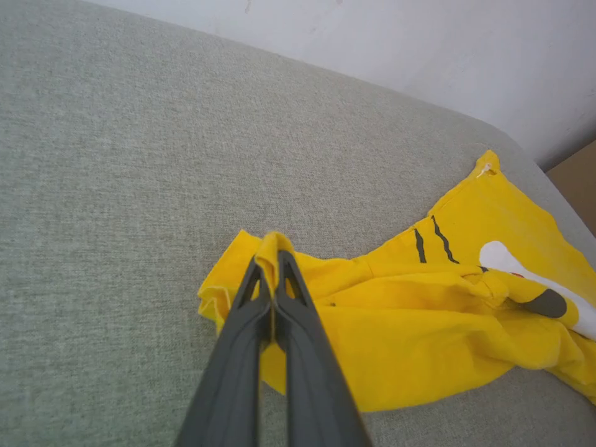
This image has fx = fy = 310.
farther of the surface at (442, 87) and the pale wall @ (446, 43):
surface at (442, 87)
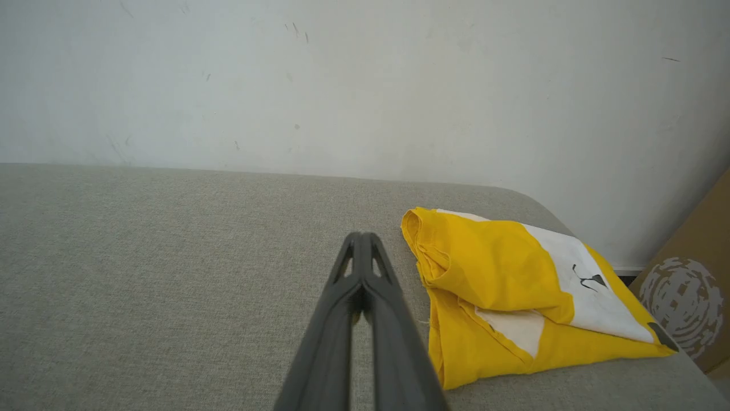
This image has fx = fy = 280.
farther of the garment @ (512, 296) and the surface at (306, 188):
surface at (306, 188)
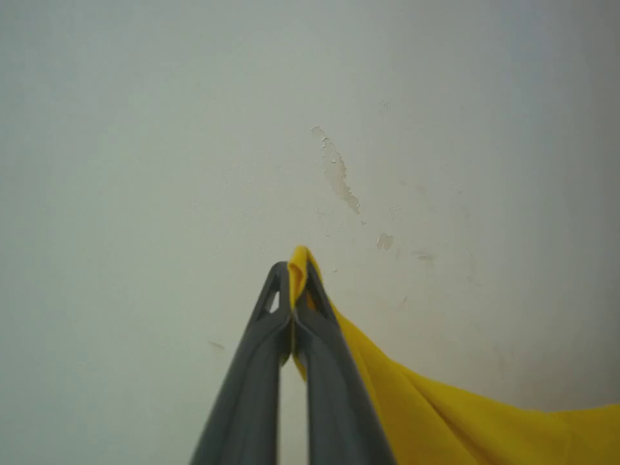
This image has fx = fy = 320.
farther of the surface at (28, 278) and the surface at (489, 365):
surface at (489, 365)
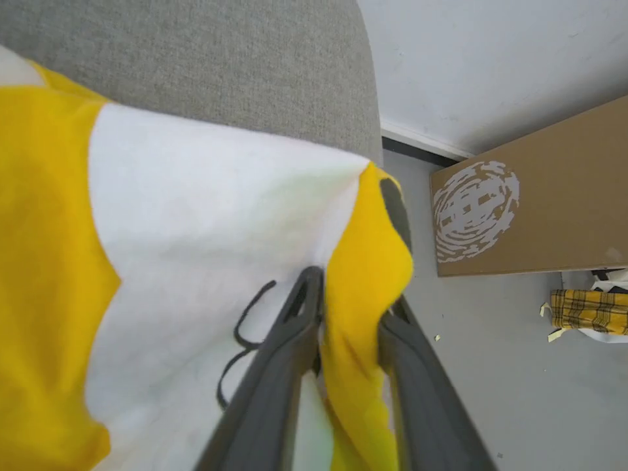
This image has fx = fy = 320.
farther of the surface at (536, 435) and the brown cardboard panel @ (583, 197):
surface at (536, 435)
